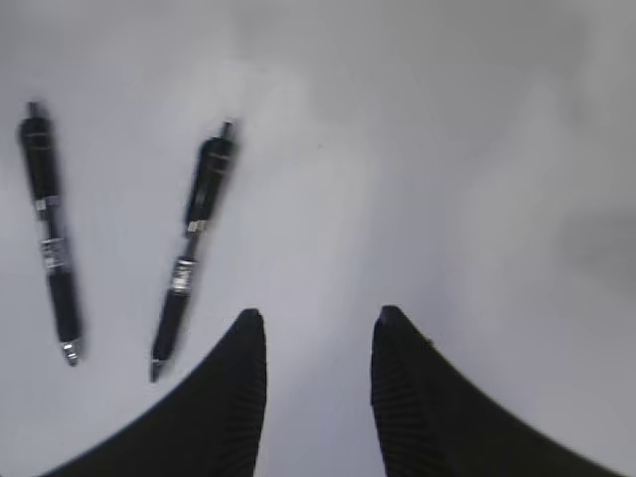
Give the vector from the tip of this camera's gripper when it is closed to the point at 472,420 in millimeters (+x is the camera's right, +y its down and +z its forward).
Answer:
(24, 4, -49)

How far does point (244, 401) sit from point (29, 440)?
0.938ft

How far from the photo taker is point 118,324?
0.281 meters

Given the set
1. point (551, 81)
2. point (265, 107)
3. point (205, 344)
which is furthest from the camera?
point (205, 344)

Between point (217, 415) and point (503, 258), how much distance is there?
0.646 ft

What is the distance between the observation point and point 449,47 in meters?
0.232

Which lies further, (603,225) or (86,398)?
(86,398)

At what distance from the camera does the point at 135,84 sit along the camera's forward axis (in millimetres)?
262

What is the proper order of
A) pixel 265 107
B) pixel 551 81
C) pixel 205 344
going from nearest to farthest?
pixel 551 81 → pixel 265 107 → pixel 205 344

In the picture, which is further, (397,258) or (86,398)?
(86,398)

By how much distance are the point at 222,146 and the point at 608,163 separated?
185 mm

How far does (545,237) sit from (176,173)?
190mm

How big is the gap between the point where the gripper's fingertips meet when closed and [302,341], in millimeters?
148

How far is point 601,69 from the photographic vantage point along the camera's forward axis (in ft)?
0.728

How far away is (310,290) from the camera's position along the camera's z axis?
0.259 m

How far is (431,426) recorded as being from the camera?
0.071 metres

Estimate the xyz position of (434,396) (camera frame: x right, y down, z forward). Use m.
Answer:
(0.018, 0.028, 0.079)

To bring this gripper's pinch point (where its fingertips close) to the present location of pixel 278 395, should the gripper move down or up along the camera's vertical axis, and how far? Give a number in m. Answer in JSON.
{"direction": "down", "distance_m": 0.071}

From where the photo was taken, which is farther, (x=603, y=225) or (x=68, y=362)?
(x=68, y=362)

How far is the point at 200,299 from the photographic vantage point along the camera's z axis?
10.65 inches

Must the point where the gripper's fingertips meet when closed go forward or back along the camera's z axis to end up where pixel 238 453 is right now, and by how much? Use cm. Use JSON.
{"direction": "back", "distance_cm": 3.5}

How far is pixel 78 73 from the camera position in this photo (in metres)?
0.267

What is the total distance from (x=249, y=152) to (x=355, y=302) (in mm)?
96

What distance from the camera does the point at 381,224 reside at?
248mm

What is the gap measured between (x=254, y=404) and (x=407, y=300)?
0.525ft

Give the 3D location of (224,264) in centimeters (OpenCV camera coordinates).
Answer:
(-5.2, 2.5, 26.6)

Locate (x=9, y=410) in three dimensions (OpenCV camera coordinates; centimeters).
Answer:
(-19.1, 11.8, 30.2)
